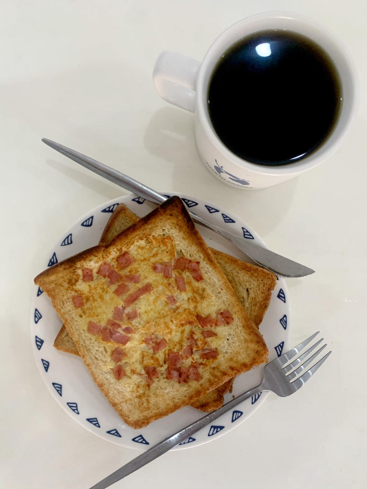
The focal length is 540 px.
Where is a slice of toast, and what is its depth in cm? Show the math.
Pixel: (154, 316)
Endpoints: (97, 246), (213, 389)
Span in the image = √((213 - 97)² + (389 - 246)²) = 184 px
Physical span ≈ 12.8 cm
Depth = focal length · physical span / span in the image = 540 · 12.8 / 184 = 37.6 cm
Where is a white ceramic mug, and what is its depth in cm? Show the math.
Pixel: (194, 99)
Endpoints: (162, 98), (355, 90)
Span in the image = √((355 - 162)² + (98 - 90)²) = 193 px
Physical span ≈ 11.2 cm
Depth = focal length · physical span / span in the image = 540 · 11.2 / 193 = 31.3 cm
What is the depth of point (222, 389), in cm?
38.9
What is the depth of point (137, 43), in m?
0.413
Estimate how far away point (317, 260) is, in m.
0.420
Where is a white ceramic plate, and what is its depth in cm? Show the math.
Pixel: (77, 374)
Endpoints: (52, 394), (263, 243)
Span in the image = √((263 - 52)² + (394 - 243)²) = 259 px
Physical span ≈ 18.3 cm
Depth = focal length · physical span / span in the image = 540 · 18.3 / 259 = 38.2 cm
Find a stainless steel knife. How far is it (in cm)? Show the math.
Pixel: (157, 198)
Endpoints: (42, 140), (306, 275)
Span in the image = √((306 - 42)² + (275 - 140)²) = 297 px
Physical span ≈ 21.1 cm
Depth = focal length · physical span / span in the image = 540 · 21.1 / 297 = 38.4 cm
